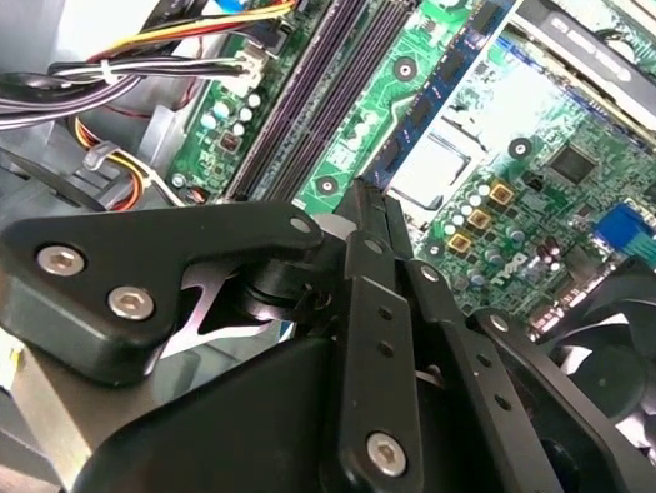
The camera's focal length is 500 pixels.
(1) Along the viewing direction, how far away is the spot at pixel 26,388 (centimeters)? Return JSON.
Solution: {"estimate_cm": 7.3}
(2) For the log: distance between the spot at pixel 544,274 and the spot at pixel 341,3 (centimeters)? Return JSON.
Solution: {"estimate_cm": 19.4}
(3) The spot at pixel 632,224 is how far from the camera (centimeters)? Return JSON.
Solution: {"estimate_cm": 26.7}
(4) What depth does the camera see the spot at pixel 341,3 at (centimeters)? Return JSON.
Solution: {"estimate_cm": 22.3}
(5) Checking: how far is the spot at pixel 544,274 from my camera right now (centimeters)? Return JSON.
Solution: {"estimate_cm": 29.9}
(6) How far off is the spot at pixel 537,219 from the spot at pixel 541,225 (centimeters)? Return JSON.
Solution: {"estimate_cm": 0.5}
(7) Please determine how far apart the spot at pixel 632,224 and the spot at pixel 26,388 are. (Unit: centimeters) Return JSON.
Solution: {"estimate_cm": 28.9}
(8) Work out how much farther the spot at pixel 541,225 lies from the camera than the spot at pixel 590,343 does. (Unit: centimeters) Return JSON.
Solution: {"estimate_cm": 4.6}
